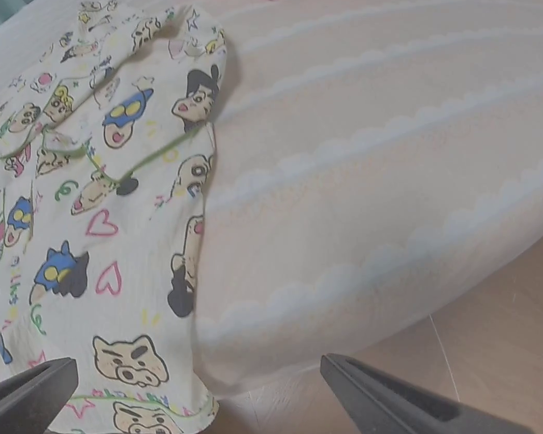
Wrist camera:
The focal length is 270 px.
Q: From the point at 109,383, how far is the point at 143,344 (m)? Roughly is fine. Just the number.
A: 0.04
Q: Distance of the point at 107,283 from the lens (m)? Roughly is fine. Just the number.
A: 0.14
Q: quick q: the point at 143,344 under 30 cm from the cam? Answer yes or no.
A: yes
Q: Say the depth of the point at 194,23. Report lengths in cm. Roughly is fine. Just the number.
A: 24
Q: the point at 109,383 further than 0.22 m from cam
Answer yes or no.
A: no
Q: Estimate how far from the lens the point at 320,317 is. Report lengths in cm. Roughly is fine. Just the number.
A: 14
